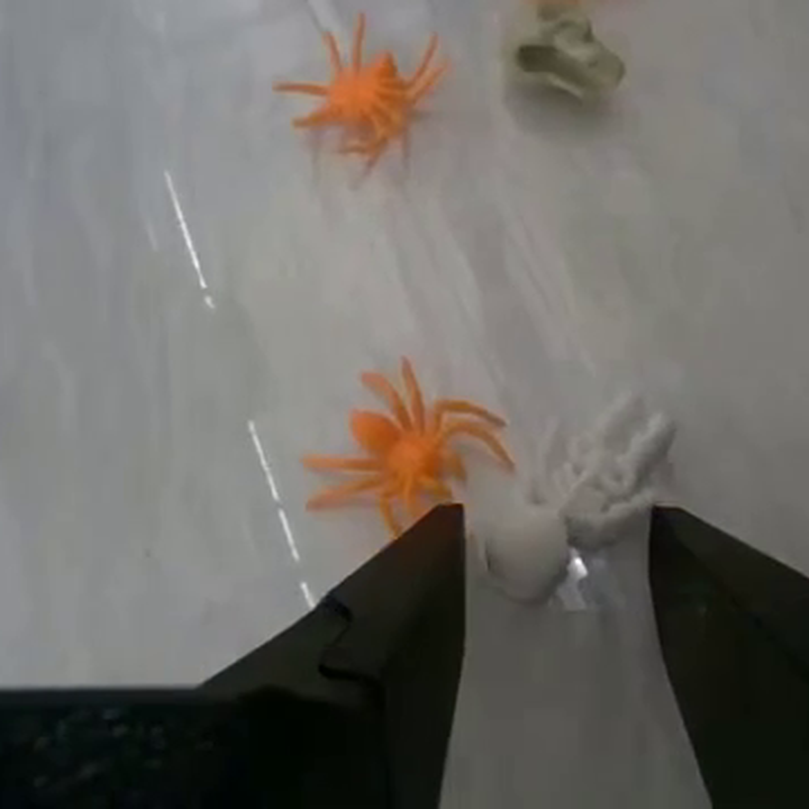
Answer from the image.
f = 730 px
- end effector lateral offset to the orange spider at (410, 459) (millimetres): left: 23
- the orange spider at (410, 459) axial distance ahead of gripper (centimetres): 1
